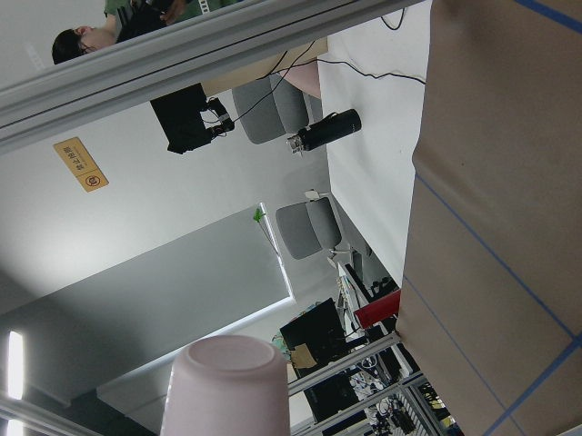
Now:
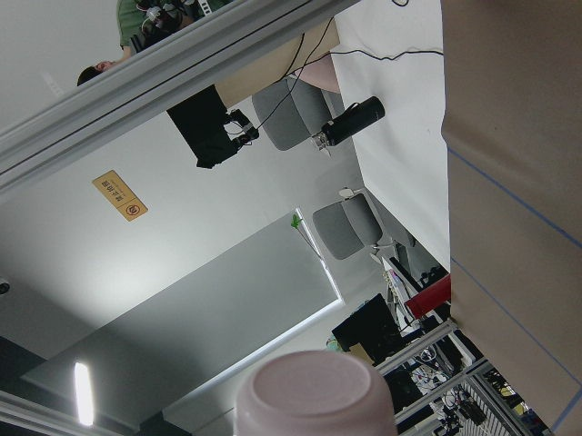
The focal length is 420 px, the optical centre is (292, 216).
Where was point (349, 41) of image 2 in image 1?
[337, 51]
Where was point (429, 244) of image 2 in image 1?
[385, 259]
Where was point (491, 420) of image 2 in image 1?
[419, 430]
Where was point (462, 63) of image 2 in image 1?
[441, 97]
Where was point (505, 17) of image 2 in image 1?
[485, 64]
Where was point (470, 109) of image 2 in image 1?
[442, 141]
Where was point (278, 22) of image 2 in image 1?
[274, 32]
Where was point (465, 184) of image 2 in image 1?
[426, 209]
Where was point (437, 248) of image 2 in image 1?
[392, 263]
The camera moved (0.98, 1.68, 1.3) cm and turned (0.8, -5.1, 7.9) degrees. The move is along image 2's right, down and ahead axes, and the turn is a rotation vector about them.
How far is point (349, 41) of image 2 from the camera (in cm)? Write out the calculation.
Same point in image 1: (337, 51)
Lens distortion: small
Corrected for the turn = (337, 51) rotated by (-0.8, 5.1, -7.9) degrees = (352, 49)
Shift in y = 49 − 41 = 8 px, too small to triangulate
Depth ≈ 118.1 cm
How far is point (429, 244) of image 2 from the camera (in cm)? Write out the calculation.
Same point in image 1: (385, 259)
Lens distortion: small
Corrected for the turn = (385, 259) rotated by (-0.8, 5.1, -7.9) degrees = (431, 250)
Shift in y = 250 − 244 = 6 px, too small to triangulate
Depth ≈ 150.4 cm
